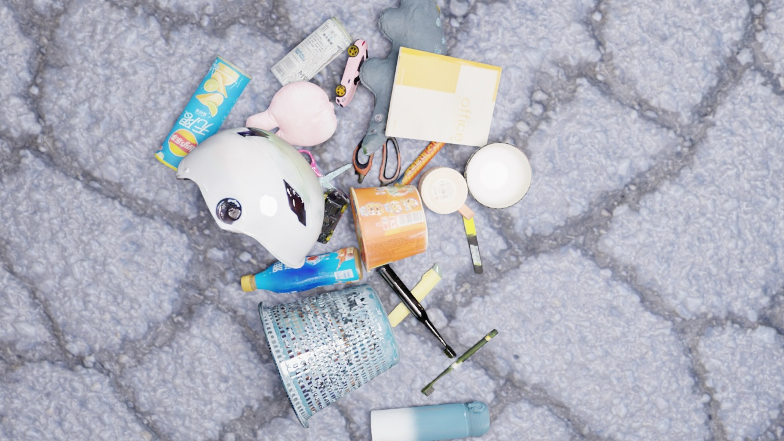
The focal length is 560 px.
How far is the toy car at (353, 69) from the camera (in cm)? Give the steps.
Edges: (361, 39), (341, 106)
True size across the line of sight ≈ 12.4 cm
Size in pixels = √((361 − 341)² + (106 − 39)²) = 70 px
Distance = focal length × true size ÷ size in pixels = 560 × 12.4 ÷ 70 = 99.2 cm
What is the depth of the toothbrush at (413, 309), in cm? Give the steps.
Edges: (381, 266), (455, 356)
True size across the line of sight ≈ 21.4 cm
Size in pixels = √((455 − 381)² + (356 − 266)²) = 117 px
Distance = focal length × true size ÷ size in pixels = 560 × 21.4 ÷ 117 = 102.4 cm
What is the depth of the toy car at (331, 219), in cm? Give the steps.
Edges: (334, 188), (326, 243)
True size across the line of sight ≈ 10.2 cm
Size in pixels = √((334 − 326)² + (243 − 188)²) = 56 px
Distance = focal length × true size ÷ size in pixels = 560 × 10.2 ÷ 56 = 102.0 cm
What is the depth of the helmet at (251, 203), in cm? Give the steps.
Edges: (182, 158), (319, 235)
True size across the line of sight ≈ 26.0 cm
Size in pixels = √((319 − 182)² + (235 − 158)²) = 157 px
Distance = focal length × true size ÷ size in pixels = 560 × 26.0 ÷ 157 = 92.7 cm
